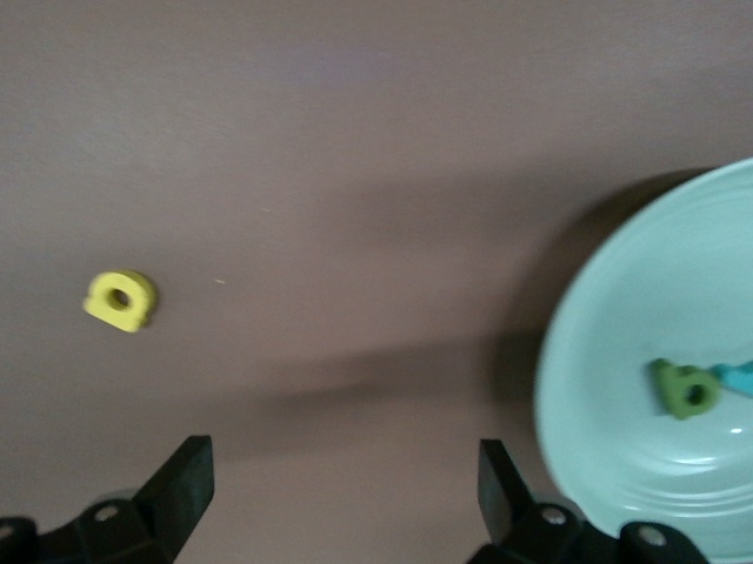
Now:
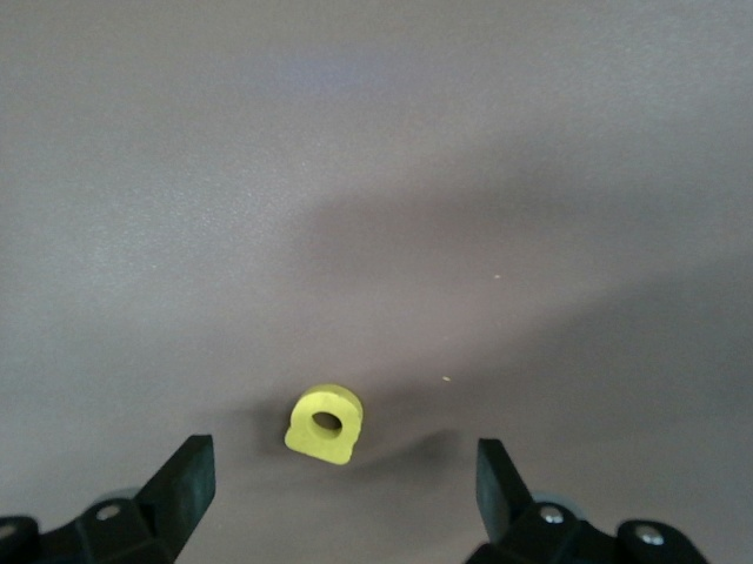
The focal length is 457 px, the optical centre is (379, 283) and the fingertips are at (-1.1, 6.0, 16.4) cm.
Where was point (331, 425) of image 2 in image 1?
[123, 300]
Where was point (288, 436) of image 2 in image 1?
[85, 302]
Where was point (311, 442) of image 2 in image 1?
[104, 310]
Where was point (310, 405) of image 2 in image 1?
[106, 282]
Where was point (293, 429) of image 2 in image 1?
[90, 297]
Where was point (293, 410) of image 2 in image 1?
[92, 283]
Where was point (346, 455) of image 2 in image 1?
[134, 326]
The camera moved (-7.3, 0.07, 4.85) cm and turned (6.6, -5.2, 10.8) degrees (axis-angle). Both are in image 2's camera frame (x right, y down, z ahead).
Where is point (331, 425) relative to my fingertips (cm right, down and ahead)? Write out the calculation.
In image 1: (123, 300)
Lens distortion: small
With the camera's turn undone = (123, 300) rotated by (-6.6, 5.2, -10.8) degrees = (183, 394)
Shift in x = 183 − 331 = -148 px
Pixels from centre = 183 − 379 = -196 px
Depth = (focal length × move right − pixels from centre × move ahead) / shift = (457 × (-7.3) − (-196) × 4.85) / (-148) = (-3336.1 − (-950.6)) / (-148) = -2385.5 / (-148) = 16.1 cm
Right of the camera = (x − centre x) × depth / focal length = (331 − 379) × 16.1 / 457 = -1.7 cm
Down from the camera = (y − centre y) × depth / focal length = (425 − 283) × 16.1 / 457 = 5.0 cm
From the fingertips = (right, down, depth) − fingertips = (-1.7, 5.0, 16.1) − (-1.1, 6.0, 16.4) = (-0.6, -1.0, -0.3) cm
Between the fingers? yes
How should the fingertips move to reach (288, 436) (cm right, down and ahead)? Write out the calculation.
In image 1: (85, 302)
Lens distortion: small
With the camera's turn undone = (85, 302) rotated by (-6.6, 5.2, -10.8) degrees = (149, 402)
Shift in x = 149 − 288 = -139 px
Pixels from centre = 149 − 379 = -230 px
Depth = (focal length × move right − pixels from centre × move ahead) / shift = (457 × (-7.3) − (-230) × 4.85) / (-139) = (-3336.1 − (-1115.5)) / (-139) = -2220.6 / (-139) = 16.0 cm
Right of the camera = (x − centre x) × depth / focal length = (288 − 379) × 16.0 / 457 = -3.2 cm
Down from the camera = (y − centre y) × depth / focal length = (436 − 283) × 16.0 / 457 = 5.4 cm
From the fingertips = (right, down, depth) − fingertips = (-3.2, 5.4, 16.0) − (-1.1, 6.0, 16.4) = (-2.1, -0.6, -0.4) cm
Between the fingers? maybe
